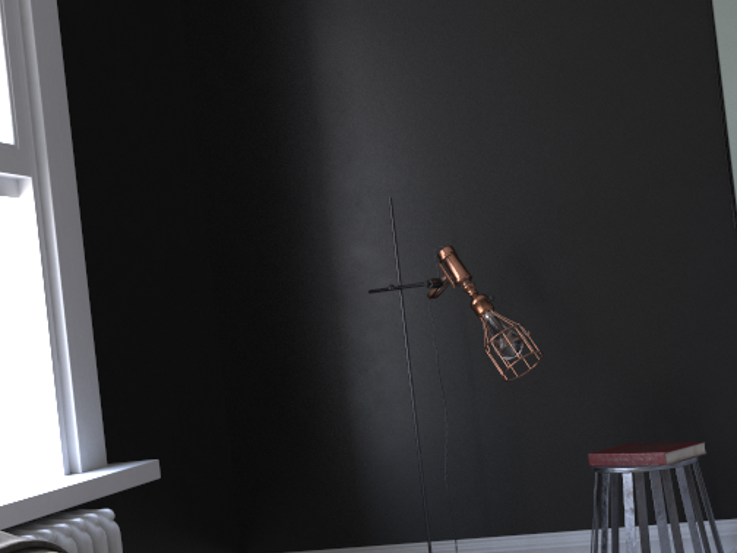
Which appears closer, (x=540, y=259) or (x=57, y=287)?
(x=57, y=287)

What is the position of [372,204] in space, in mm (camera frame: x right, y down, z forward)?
(18, -318, 5721)

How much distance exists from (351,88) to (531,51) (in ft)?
2.67

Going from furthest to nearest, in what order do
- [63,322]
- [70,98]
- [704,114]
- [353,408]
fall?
[353,408]
[704,114]
[70,98]
[63,322]

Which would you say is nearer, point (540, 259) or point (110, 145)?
point (110, 145)

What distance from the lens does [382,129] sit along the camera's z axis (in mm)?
5709

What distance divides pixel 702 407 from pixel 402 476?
133 centimetres

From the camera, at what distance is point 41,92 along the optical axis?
4421 mm

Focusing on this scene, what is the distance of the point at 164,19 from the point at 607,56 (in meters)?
1.94

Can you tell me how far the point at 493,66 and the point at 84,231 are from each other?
1.89 m

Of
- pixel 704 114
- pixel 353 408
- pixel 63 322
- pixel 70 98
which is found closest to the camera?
pixel 63 322

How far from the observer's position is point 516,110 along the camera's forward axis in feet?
18.2

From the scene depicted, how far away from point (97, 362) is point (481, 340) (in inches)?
65.3

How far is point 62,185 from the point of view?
447 cm

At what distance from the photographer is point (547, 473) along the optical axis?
18.0 feet

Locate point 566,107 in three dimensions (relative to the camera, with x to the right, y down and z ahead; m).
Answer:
(0.84, -0.72, 5.48)

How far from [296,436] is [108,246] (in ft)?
4.33

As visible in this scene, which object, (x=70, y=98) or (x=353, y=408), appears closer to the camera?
(x=70, y=98)

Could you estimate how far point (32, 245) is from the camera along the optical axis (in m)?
4.35

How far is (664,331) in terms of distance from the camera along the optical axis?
5354 millimetres

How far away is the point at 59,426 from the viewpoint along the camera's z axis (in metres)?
4.32

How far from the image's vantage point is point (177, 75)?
5849 millimetres

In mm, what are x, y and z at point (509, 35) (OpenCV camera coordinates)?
(606, -1032, 5553)
